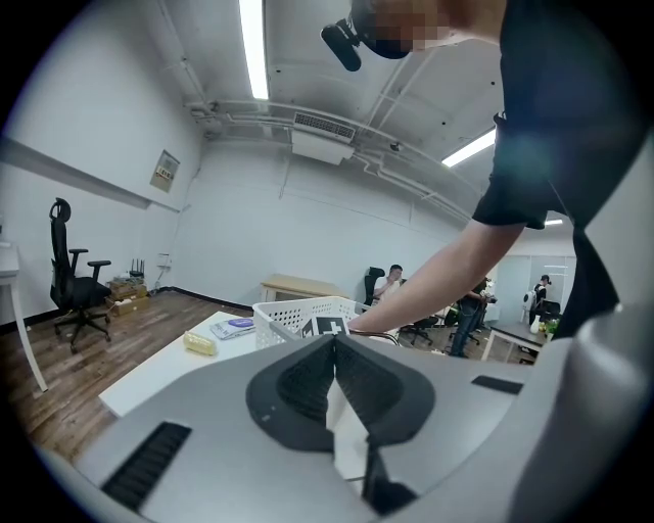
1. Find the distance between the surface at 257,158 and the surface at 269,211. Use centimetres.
Estimated: 110.3 centimetres.
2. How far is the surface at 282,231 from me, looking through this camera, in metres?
Roughly 2.537 metres from the viewpoint.
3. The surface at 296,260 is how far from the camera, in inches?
Close to 102.1 inches.
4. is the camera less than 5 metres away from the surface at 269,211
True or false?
True
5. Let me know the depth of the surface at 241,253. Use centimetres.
Approximately 239.9 centimetres.
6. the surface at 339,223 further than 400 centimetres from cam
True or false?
False
